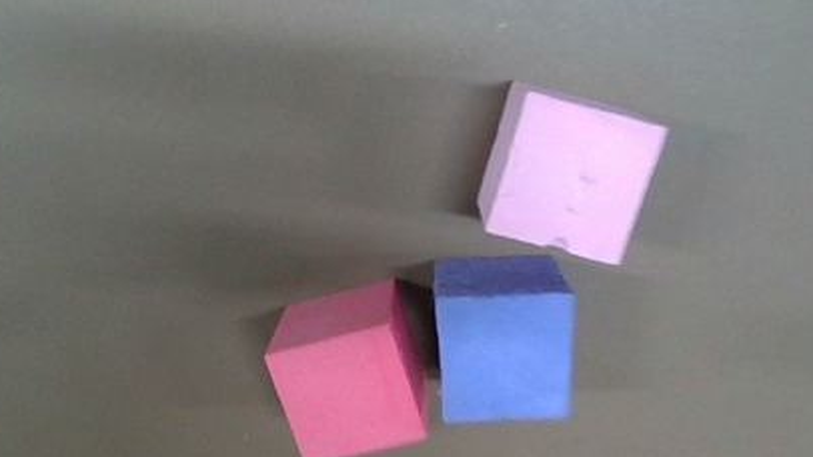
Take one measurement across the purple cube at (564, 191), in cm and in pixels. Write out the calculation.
Real span ≈ 6.3 cm
Edges: (548, 245), (591, 102)
Span in pixels = √((591 − 548)² + (245 − 102)²) = 149 px
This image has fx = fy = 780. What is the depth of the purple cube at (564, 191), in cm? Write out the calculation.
Distance = focal length × real span / span in pixels = 780 × 6.3 / 149 = 33.0 cm
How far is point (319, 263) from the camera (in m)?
0.396
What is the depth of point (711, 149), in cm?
37.7
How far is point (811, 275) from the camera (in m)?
0.395
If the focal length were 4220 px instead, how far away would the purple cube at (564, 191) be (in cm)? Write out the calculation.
Distance = focal length × real span / span in pixels = 4220 × 6.3 / 149 = 178.4 cm
